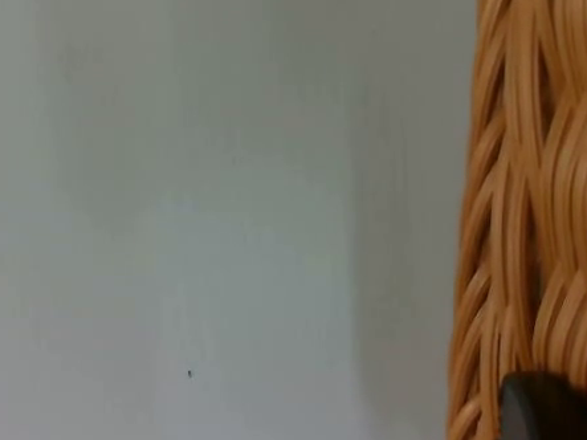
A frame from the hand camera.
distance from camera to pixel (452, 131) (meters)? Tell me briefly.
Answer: The depth of pixel (452, 131) is 0.256 meters.
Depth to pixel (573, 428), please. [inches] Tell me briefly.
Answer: Pixel (573, 428) appears at a camera distance of 4.9 inches.
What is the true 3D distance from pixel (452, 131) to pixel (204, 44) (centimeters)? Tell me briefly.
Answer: The direct distance between pixel (452, 131) and pixel (204, 44) works out to 8.5 centimeters.
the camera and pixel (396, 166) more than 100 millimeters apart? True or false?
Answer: true
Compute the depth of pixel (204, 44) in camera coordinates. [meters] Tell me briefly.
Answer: Seen from the camera, pixel (204, 44) lies at a depth of 0.218 meters.
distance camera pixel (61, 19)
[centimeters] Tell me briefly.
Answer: The camera is separated from pixel (61, 19) by 20.0 centimeters.
